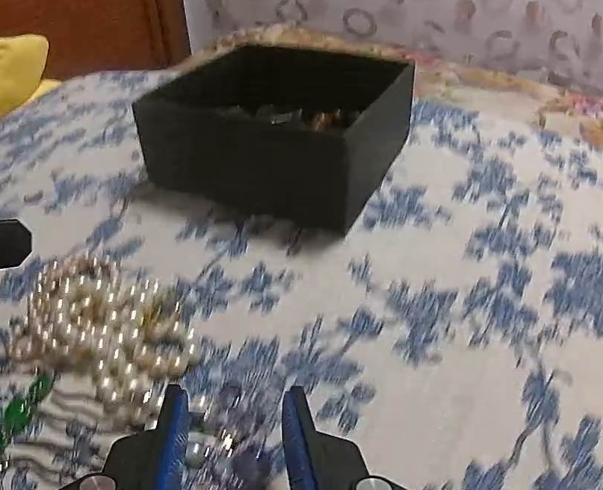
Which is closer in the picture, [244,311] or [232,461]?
[232,461]

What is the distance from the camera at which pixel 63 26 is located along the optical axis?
0.933 meters

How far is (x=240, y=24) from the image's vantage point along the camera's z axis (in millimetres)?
2168

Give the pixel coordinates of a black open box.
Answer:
(276, 158)

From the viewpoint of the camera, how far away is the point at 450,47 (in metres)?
1.889

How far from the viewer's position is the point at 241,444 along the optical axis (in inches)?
5.71

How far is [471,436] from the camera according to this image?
0.146 meters

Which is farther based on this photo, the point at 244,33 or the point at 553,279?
the point at 244,33

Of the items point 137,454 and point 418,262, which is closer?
point 137,454

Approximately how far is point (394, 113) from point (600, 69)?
2.027 m

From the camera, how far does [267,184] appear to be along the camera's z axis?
0.758 feet

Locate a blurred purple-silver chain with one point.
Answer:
(223, 487)

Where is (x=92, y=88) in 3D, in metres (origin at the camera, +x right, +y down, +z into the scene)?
(-0.221, -0.176, 0.444)

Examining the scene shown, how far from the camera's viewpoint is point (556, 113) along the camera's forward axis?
41.71 inches

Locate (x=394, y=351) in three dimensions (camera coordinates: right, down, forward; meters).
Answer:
(0.037, 0.041, 0.177)

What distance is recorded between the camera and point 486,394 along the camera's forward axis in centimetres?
16.0

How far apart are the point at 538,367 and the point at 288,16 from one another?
223.6 centimetres

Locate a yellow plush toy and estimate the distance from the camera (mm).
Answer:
(7, 84), 572 mm

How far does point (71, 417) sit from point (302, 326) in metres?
0.100

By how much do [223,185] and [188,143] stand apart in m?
0.030
